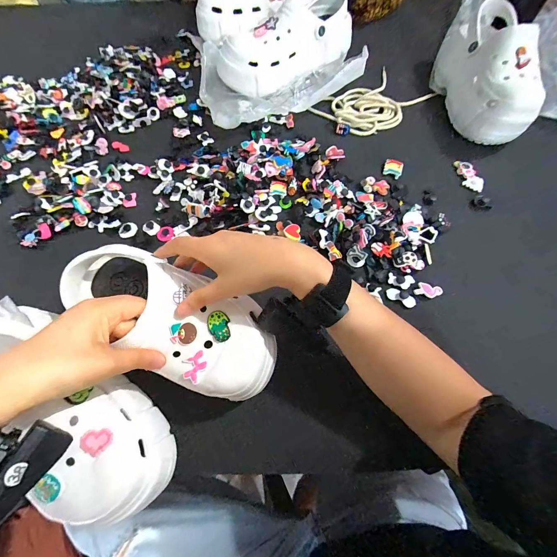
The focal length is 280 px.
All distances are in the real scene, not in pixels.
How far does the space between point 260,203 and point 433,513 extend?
0.504m

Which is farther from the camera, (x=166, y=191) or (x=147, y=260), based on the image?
(x=166, y=191)

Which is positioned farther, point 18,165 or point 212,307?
point 18,165

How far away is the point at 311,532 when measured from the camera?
16.01 inches

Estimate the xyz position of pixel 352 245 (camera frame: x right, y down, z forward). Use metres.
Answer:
(0.103, -0.047, 0.397)

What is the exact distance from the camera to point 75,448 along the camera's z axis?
0.237 m

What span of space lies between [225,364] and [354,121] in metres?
0.467

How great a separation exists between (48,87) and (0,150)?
172 mm

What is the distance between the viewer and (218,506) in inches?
18.40

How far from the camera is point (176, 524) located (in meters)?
0.440

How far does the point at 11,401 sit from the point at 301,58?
623 millimetres

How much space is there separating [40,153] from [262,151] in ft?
1.272

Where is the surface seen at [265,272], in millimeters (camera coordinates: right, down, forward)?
(-12, -6, 249)

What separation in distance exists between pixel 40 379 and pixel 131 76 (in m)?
0.595

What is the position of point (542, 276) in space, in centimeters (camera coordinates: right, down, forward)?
(46.0, -0.5, 50.4)

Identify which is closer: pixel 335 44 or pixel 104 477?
pixel 104 477

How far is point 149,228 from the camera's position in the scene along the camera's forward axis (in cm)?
42.3

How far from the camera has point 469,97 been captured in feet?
1.518

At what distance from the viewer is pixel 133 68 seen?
552 millimetres

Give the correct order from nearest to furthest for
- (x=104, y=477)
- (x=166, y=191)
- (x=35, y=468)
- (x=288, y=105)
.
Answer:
1. (x=35, y=468)
2. (x=104, y=477)
3. (x=166, y=191)
4. (x=288, y=105)

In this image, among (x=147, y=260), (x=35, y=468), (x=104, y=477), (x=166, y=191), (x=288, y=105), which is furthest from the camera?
(x=288, y=105)

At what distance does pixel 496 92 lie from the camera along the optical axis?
0.440 metres

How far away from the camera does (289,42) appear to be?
1.598ft
